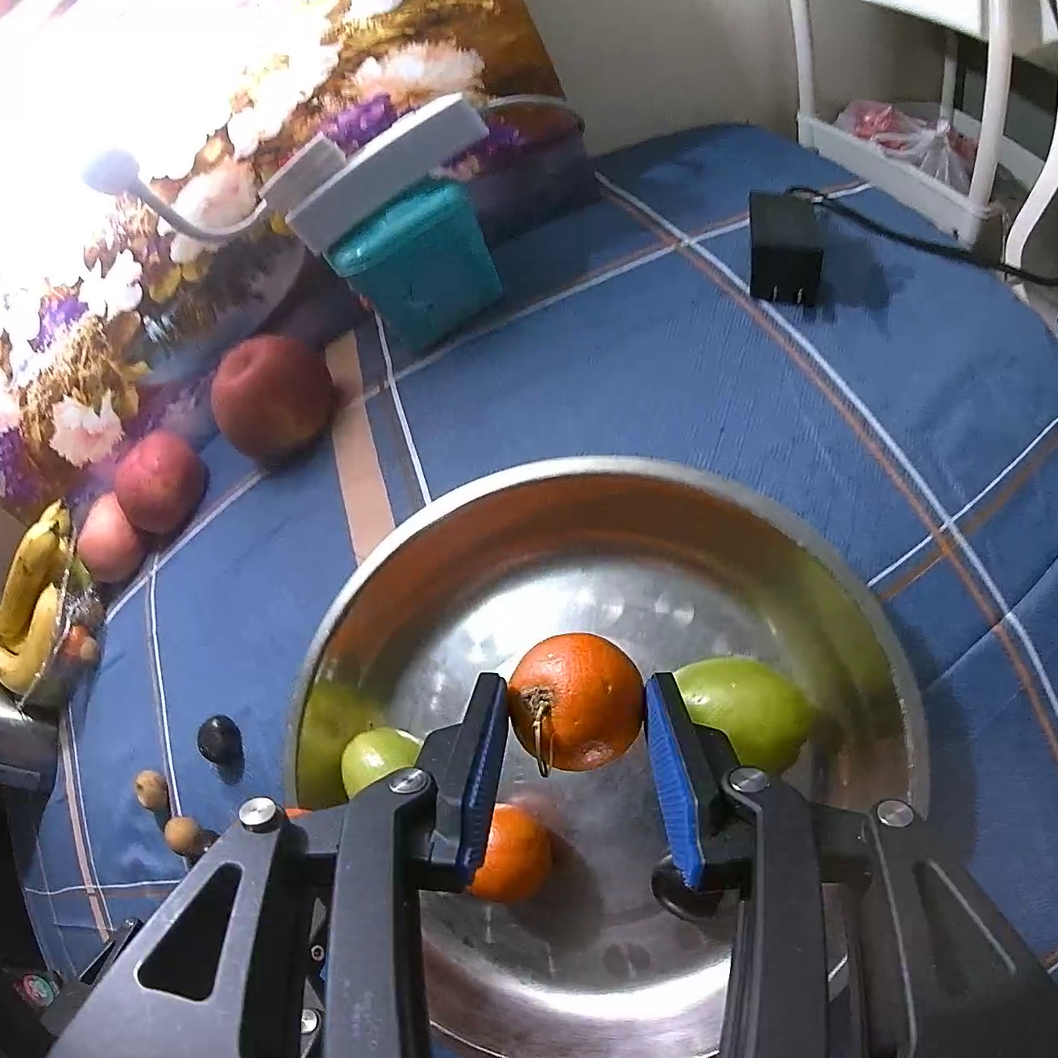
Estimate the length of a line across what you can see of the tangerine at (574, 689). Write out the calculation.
Real size ≈ 3.5 cm
Opposite edges: (568, 633), (584, 769)
Size in the image = √((584 - 568)² + (769 - 633)²) = 137 px
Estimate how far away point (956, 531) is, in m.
0.166
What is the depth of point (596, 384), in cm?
23.4
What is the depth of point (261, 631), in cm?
23.5
